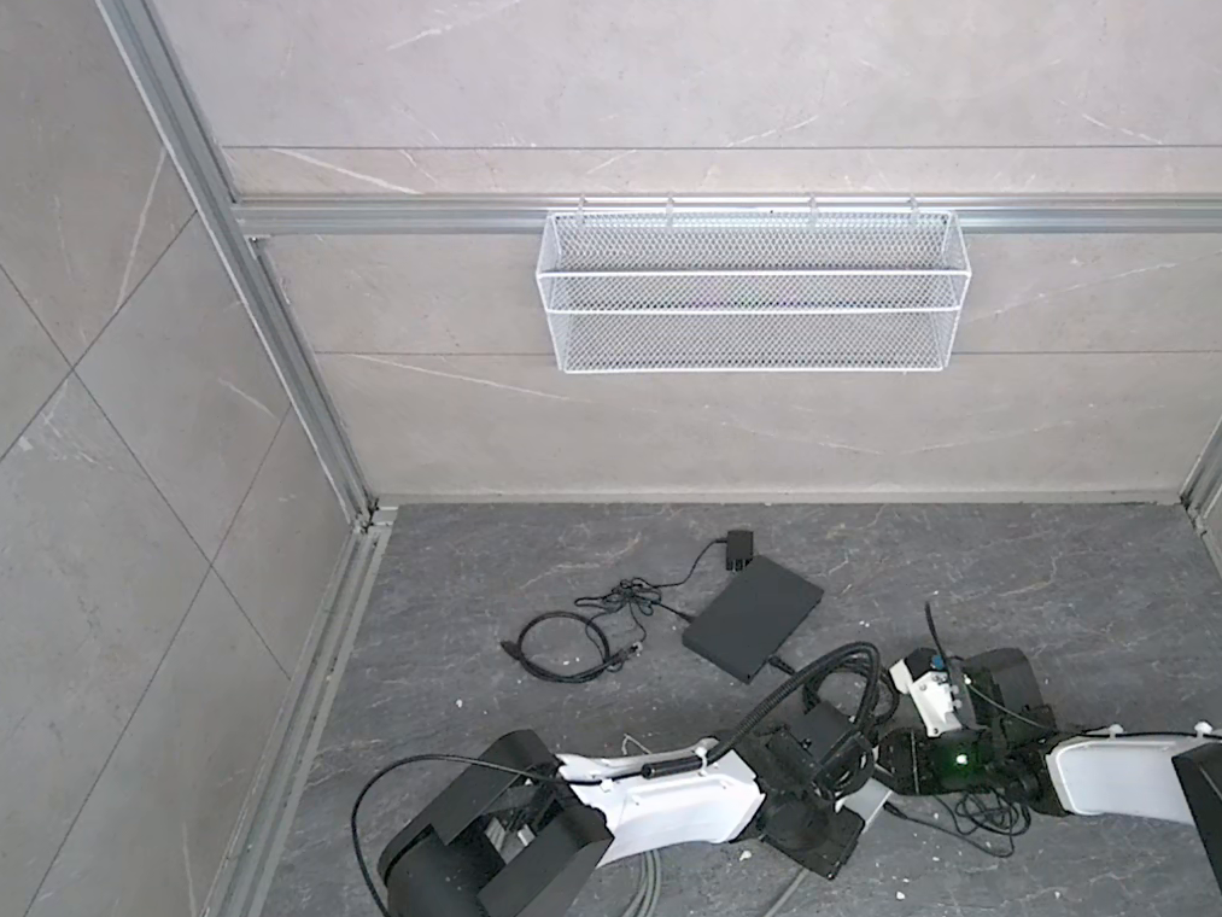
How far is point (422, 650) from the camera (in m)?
1.07
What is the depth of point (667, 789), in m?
0.58
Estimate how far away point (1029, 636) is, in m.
1.09
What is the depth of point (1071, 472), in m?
1.24
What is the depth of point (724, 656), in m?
1.05
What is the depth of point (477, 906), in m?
0.48
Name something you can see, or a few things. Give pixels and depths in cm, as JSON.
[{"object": "black power adapter with cord", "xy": [740, 545], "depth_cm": 117.2}, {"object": "small black coiled cable", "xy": [514, 646], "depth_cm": 106.6}, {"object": "white wire mesh basket", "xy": [830, 297], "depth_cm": 90.9}]
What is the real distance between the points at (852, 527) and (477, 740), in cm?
56.1
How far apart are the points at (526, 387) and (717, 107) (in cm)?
42.5
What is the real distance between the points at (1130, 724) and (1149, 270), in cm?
52.2
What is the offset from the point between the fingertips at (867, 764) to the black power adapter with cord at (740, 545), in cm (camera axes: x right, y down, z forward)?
-13.9, -24.5, 21.4
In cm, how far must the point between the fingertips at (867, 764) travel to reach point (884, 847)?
8.8
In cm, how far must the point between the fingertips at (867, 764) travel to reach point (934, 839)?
10.2
